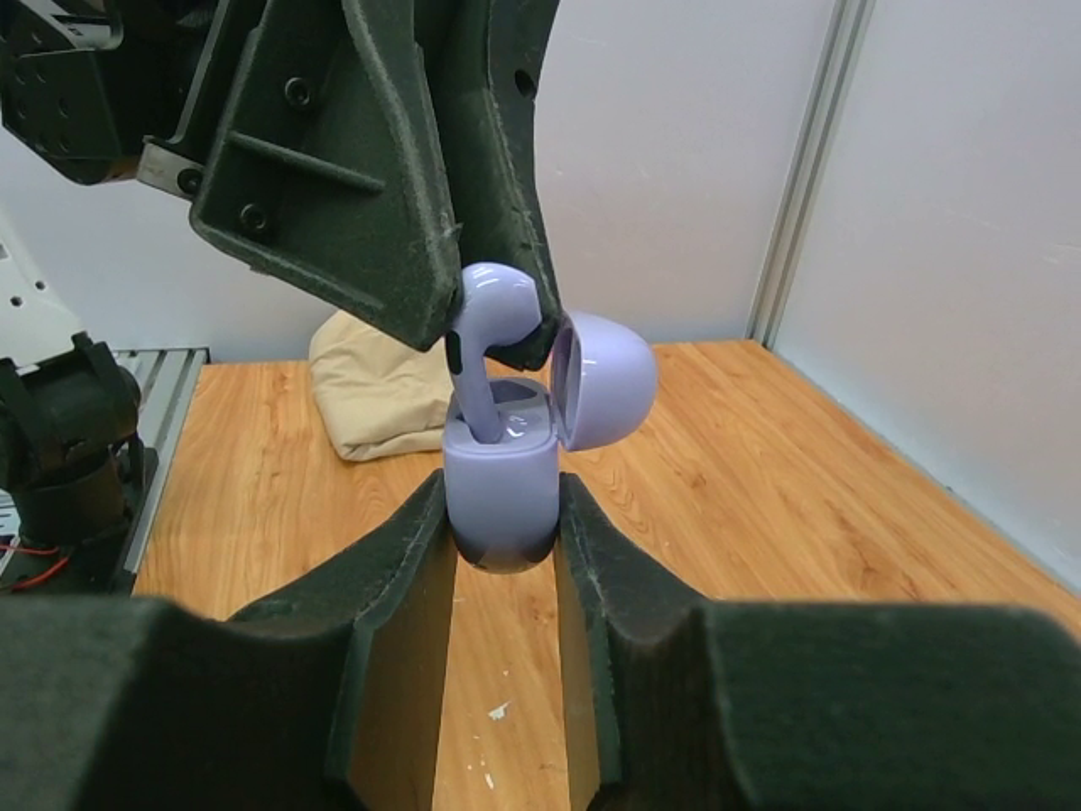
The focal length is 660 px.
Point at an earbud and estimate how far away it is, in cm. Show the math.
Pixel: (500, 308)
Edges: (469, 425), (509, 268)
Span in the image = √((509 − 469)² + (425 − 268)²) = 162 px
Actual span ≈ 2.8 cm
Distance from the camera = focal length × actual span / span in the image = 660 × 2.8 / 162 = 11.4 cm
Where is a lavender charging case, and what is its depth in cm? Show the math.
Pixel: (504, 482)
Edges: (455, 539), (610, 322)
Span in the image = √((610 − 455)² + (539 − 322)²) = 267 px
Actual span ≈ 4.8 cm
Distance from the camera = focal length × actual span / span in the image = 660 × 4.8 / 267 = 11.9 cm
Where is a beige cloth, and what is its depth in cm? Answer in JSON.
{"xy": [380, 389], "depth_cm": 66.6}
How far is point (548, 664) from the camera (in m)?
0.428
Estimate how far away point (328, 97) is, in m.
0.147
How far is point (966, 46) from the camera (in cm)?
61.8
